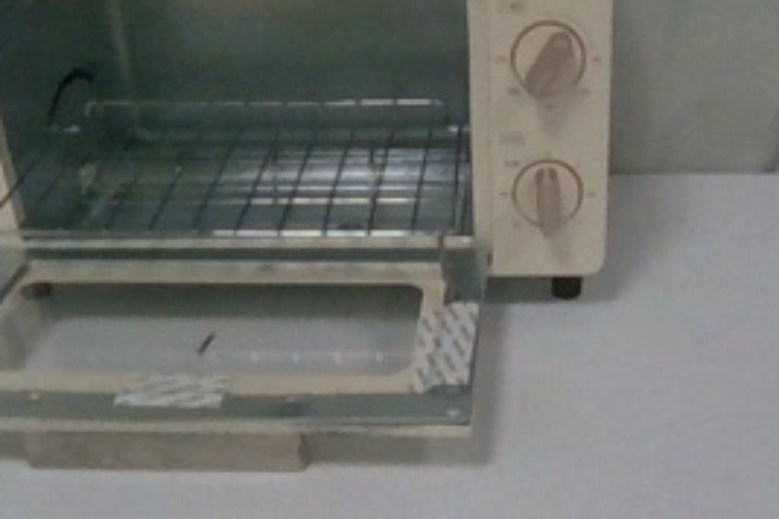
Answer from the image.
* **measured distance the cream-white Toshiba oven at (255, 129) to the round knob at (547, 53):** 27 centimeters.
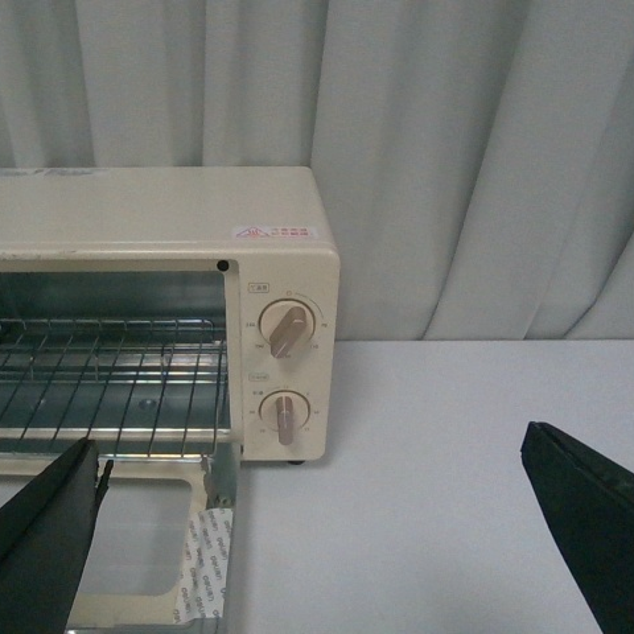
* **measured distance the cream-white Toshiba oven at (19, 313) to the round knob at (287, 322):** 32 centimeters.
